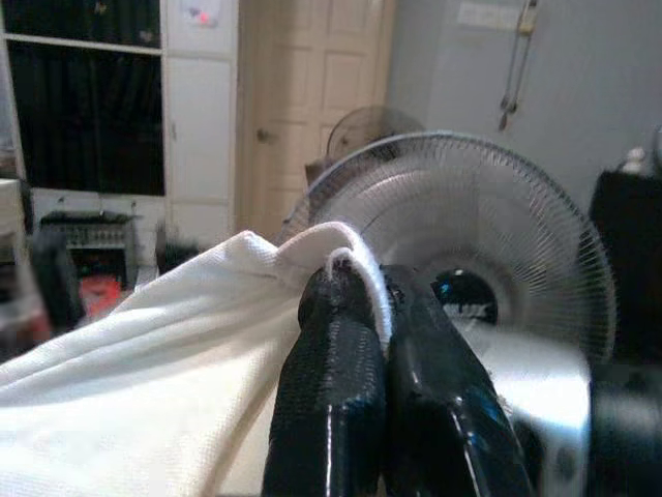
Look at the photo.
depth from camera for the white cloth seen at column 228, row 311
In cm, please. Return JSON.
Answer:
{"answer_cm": 11.4}
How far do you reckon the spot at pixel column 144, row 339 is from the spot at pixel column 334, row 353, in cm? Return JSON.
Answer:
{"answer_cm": 8.0}
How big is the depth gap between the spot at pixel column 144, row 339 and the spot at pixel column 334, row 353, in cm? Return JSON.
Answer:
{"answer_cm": 5.8}
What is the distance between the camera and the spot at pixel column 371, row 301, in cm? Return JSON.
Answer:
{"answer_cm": 7.2}
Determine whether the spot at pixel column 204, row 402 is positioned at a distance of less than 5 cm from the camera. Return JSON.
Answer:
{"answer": false}
